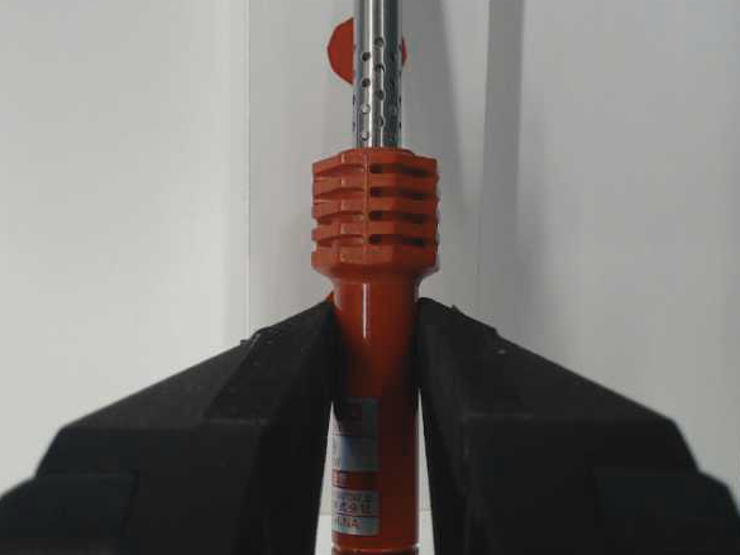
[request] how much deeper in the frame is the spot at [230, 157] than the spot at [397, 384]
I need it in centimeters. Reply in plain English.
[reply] 4.8 centimeters more distance.
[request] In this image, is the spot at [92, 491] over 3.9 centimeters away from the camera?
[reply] yes
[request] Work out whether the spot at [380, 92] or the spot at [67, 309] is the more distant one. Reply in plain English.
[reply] The spot at [67, 309] is farther.
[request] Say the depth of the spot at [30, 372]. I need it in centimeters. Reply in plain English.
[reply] The camera is 20.4 centimeters from the spot at [30, 372].
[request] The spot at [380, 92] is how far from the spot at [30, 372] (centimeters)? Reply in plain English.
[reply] Straight line: 11.5 centimeters.
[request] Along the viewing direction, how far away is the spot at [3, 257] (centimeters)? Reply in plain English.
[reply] The spot at [3, 257] sits about 20.1 centimeters away.
